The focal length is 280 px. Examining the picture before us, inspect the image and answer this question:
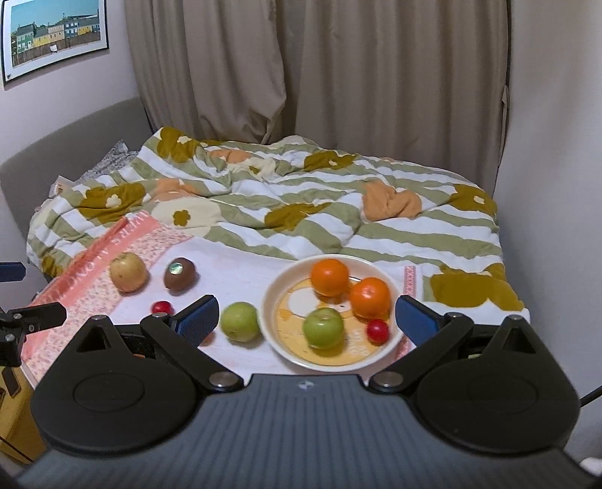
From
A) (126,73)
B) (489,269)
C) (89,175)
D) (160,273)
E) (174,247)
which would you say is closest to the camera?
(160,273)

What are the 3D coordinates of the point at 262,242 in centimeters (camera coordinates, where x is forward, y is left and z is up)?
(81.4, 12.3, -3.2)

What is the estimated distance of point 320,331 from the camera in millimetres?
318

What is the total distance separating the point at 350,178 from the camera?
111.8cm

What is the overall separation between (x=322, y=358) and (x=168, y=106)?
1790 millimetres

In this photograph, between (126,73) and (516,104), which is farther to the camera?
(126,73)

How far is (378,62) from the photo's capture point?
1136 mm

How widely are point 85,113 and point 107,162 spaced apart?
35.2 cm

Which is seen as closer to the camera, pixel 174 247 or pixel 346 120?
pixel 174 247

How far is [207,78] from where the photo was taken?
4.371 ft

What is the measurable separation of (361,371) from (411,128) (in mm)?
1294

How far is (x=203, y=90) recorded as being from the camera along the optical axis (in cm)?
137.5

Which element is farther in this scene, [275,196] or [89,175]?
[89,175]

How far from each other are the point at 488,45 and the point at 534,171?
648mm

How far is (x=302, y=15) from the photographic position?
1.085m

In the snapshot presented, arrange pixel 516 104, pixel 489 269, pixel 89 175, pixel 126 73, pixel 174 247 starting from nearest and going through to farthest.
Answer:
pixel 174 247
pixel 489 269
pixel 516 104
pixel 89 175
pixel 126 73

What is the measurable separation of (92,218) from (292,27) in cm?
129.2

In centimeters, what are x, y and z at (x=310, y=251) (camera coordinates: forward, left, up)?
(73.9, -1.5, -5.1)

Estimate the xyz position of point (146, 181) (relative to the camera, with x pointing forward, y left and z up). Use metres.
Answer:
(1.092, 0.702, 0.219)

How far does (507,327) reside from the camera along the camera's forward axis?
2.72 inches

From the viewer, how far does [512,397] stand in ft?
0.132

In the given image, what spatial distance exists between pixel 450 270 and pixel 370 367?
434mm

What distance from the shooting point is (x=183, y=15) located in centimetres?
114.5
